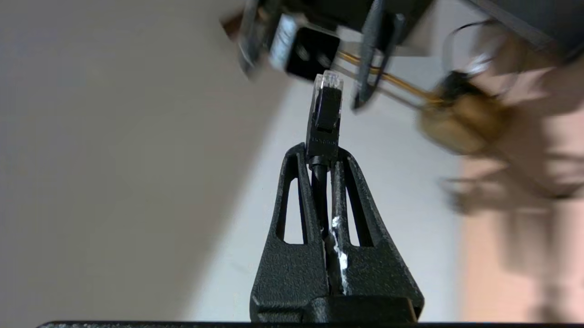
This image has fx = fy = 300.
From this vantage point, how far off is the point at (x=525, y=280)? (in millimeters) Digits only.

392

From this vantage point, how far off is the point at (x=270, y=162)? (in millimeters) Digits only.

463

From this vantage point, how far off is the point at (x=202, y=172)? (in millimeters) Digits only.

419

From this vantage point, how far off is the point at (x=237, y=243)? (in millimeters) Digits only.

393

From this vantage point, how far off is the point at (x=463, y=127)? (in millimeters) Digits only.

529

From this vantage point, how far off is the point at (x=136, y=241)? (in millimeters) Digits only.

359

